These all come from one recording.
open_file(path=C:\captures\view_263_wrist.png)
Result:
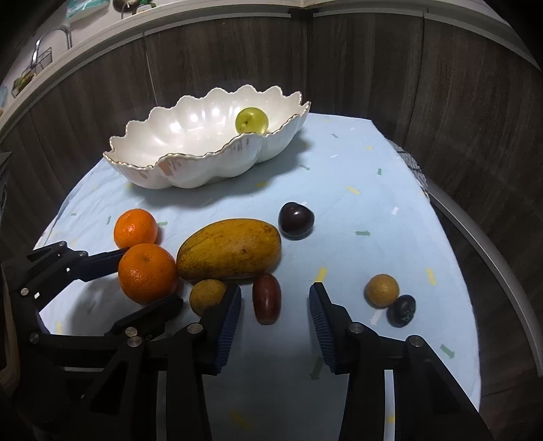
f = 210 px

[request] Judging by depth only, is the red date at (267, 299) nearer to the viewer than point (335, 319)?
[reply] no
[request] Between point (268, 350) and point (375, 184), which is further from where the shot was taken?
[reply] point (375, 184)
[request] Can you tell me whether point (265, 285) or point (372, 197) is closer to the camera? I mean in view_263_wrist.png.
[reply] point (265, 285)
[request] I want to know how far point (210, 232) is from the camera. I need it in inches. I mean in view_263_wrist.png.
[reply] 5.4 inches
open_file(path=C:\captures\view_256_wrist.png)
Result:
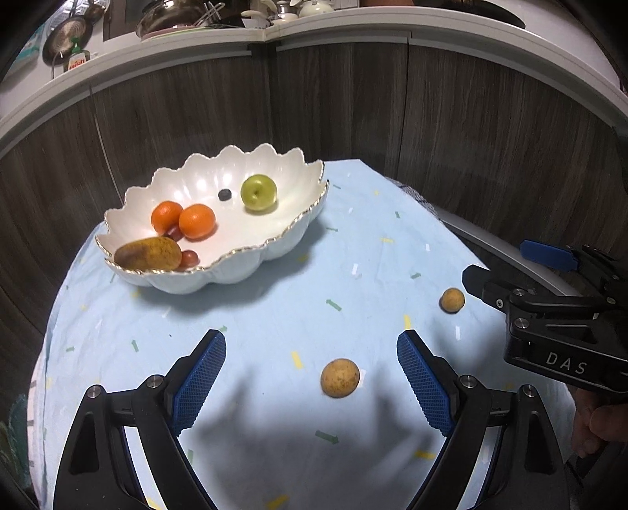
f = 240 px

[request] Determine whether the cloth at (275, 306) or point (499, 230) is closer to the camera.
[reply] the cloth at (275, 306)
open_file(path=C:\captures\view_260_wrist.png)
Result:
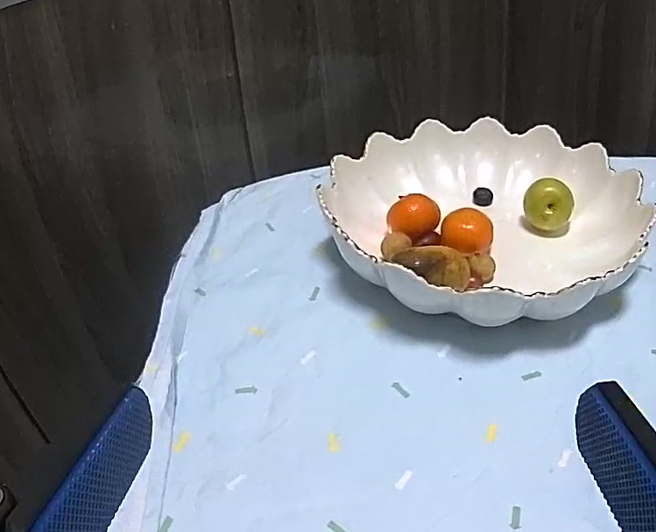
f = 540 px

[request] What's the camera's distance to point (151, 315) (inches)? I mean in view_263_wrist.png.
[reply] 4.0 inches
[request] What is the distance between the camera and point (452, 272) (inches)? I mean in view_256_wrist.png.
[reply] 8.9 inches
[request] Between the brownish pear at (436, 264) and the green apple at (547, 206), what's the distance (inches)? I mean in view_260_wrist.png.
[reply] 6.3 inches
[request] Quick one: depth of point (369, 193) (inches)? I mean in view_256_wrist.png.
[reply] 13.7 inches
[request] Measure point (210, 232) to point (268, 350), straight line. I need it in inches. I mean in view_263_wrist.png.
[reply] 3.3 inches
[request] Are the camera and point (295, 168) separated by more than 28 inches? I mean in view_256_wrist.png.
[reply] no
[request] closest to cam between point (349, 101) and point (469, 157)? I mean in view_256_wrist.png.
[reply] point (469, 157)
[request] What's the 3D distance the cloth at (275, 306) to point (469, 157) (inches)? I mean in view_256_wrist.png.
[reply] 15.4 inches
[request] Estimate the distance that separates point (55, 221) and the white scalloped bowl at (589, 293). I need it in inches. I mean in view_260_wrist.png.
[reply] 21.2 inches
